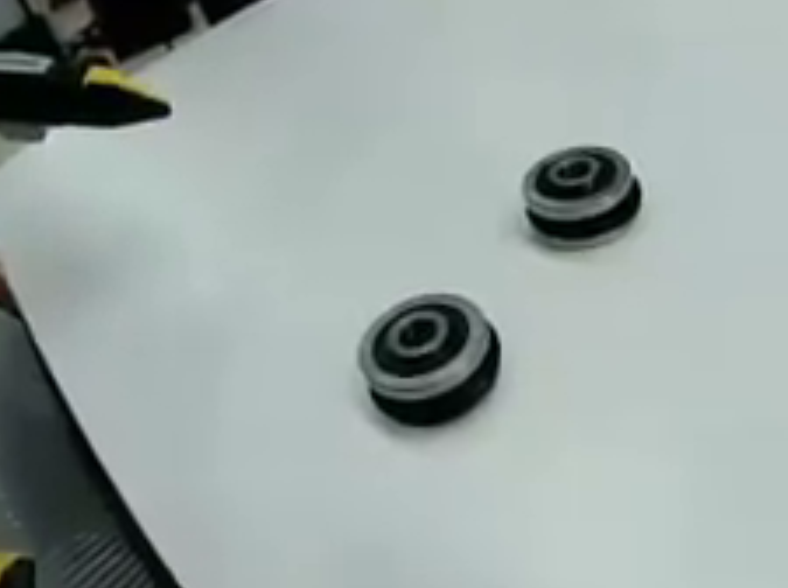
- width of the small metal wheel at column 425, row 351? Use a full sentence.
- The breadth of the small metal wheel at column 425, row 351 is about 1.7 inches.
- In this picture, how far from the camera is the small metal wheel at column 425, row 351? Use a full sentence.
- The depth of the small metal wheel at column 425, row 351 is 8.7 inches.
